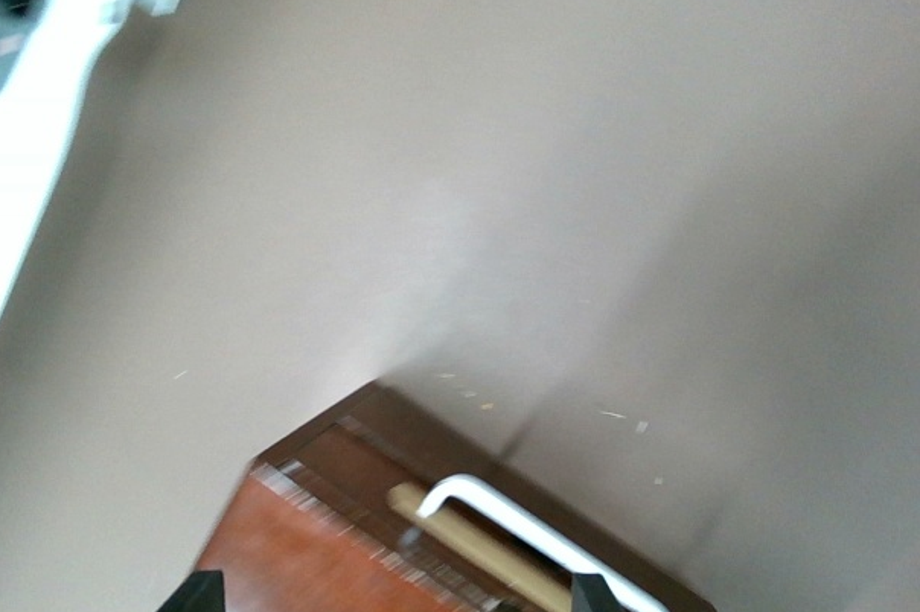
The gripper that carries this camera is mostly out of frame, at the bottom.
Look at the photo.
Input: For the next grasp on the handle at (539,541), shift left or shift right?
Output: right
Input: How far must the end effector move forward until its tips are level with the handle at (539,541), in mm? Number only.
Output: 171
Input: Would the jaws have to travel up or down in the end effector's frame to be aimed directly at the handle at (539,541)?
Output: down
